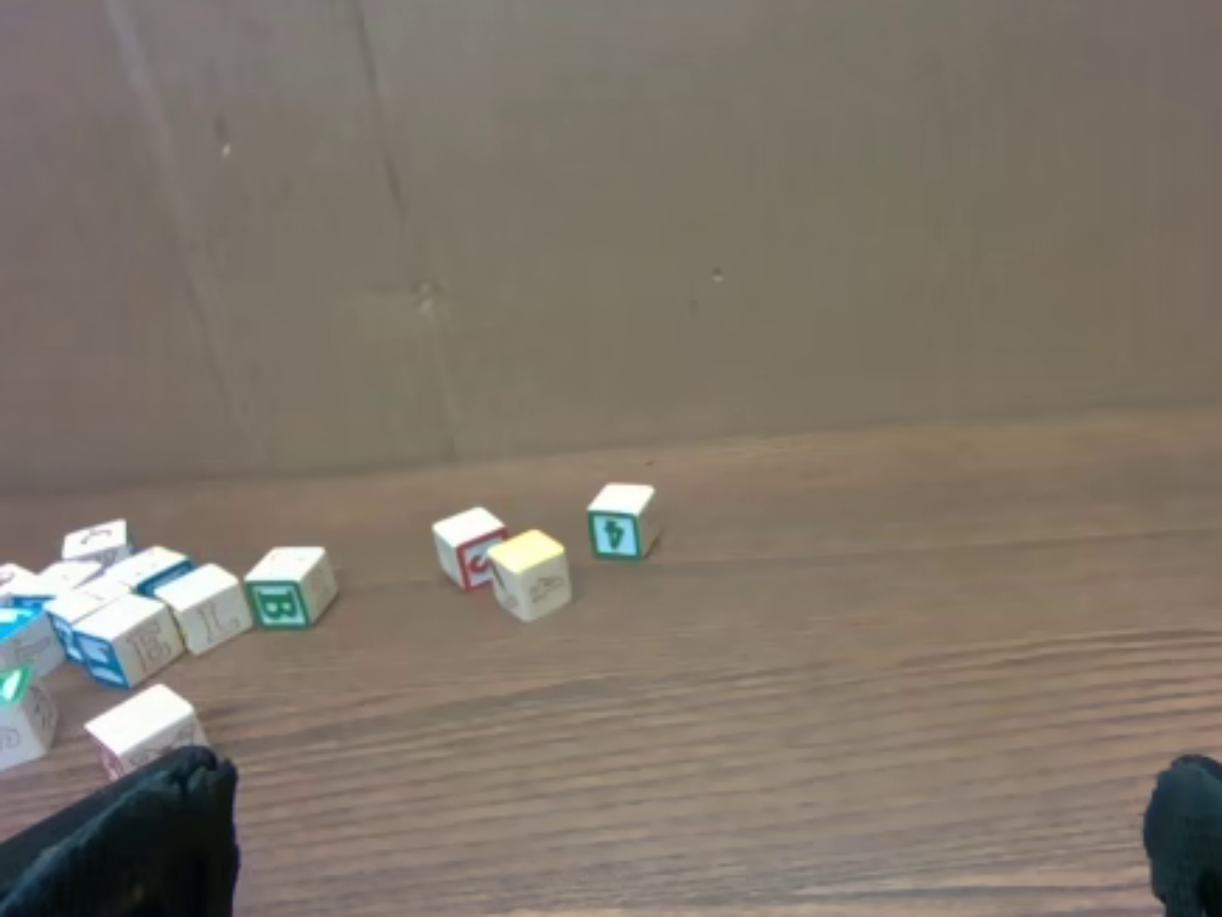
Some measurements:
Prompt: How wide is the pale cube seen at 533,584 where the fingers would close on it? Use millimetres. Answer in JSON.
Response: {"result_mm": 38}

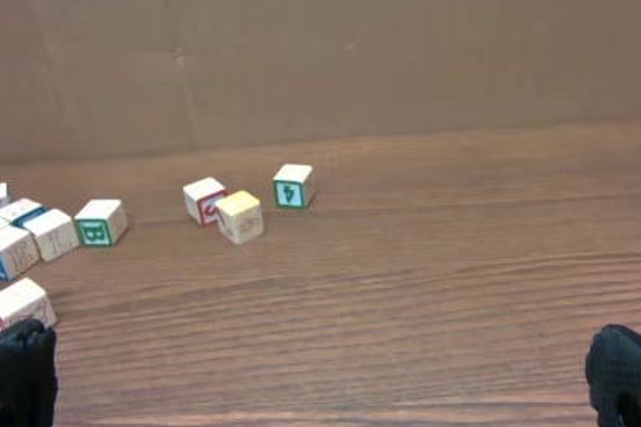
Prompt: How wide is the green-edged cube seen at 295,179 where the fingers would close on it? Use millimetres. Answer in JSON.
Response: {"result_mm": 38}

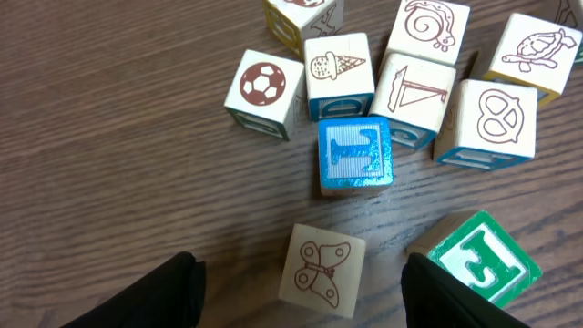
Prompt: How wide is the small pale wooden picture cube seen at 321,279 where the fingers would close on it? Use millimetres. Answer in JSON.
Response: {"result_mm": 29}

